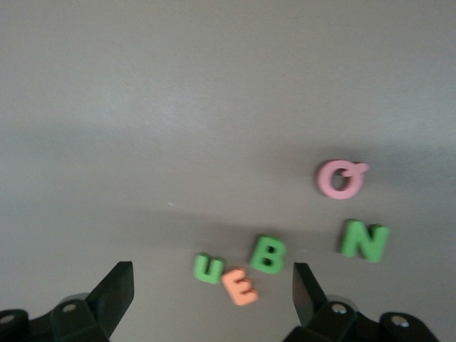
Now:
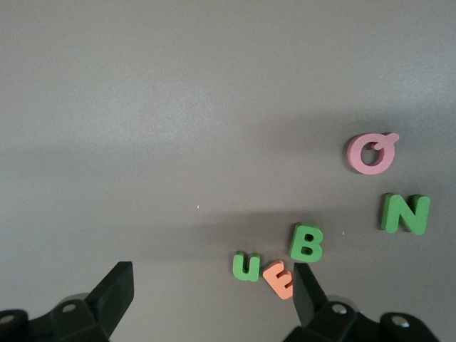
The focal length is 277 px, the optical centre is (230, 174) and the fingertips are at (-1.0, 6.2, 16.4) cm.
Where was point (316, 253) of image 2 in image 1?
[276, 265]
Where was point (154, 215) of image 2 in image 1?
[129, 206]
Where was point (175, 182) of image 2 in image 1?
[153, 177]
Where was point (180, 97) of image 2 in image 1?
[170, 97]
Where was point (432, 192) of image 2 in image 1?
[391, 225]
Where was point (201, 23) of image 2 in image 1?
[201, 31]
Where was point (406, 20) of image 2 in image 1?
[389, 60]
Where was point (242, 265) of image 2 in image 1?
[204, 266]
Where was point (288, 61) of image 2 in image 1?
[277, 80]
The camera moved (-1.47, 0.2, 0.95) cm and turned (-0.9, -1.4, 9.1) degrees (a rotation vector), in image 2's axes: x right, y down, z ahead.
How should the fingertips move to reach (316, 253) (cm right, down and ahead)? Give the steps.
Same point in image 1: (276, 265)
Lens distortion: small
Without the rotation = (276, 265) rotated by (0.9, 1.4, -9.1) degrees = (296, 252)
Parallax in x = 296 - 316 = -20 px
Pixels from centre = 296 - 230 = 66 px
Depth = (focal length × move right - pixels from centre × move ahead) / parallax = (277 × (-1.47) - 66 × 0.95) / (-20) = (-407.19 - 62.7) / (-20) = -469.89 / (-20) = 23.5 cm
Right of the camera = (x - centre x) × depth / focal length = (316 - 230) × 23.5 / 277 = 7.3 cm
Down from the camera = (y - centre y) × depth / focal length = (253 - 174) × 23.5 / 277 = 6.7 cm
From the fingertips = (right, down, depth) - fingertips = (7.3, 6.7, 23.5) - (-1.0, 6.2, 16.4) = (8.3, 0.5, 7.1) cm
Between the fingers? no
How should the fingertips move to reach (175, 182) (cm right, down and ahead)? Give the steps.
Same point in image 1: (153, 177)
Lens distortion: small
Without the rotation = (153, 177) rotated by (0.9, 1.4, -9.1) degrees = (161, 184)
Parallax in x = 161 - 175 = -14 px
Pixels from centre = 161 - 230 = -69 px
Depth = (focal length × move right - pixels from centre × move ahead) / parallax = (277 × (-1.47) - (-69) × 0.95) / (-14) = (-407.19 - (-65.55)) / (-14) = -341.64 / (-14) = 24.4 cm
Right of the camera = (x - centre x) × depth / focal length = (175 - 230) × 24.4 / 277 = -4.8 cm
Down from the camera = (y - centre y) × depth / focal length = (182 - 174) × 24.4 / 277 = 0.7 cm
From the fingertips = (right, down, depth) - fingertips = (-4.8, 0.7, 24.4) - (-1.0, 6.2, 16.4) = (-3.8, -5.5, 8.0) cm
Between the fingers? no
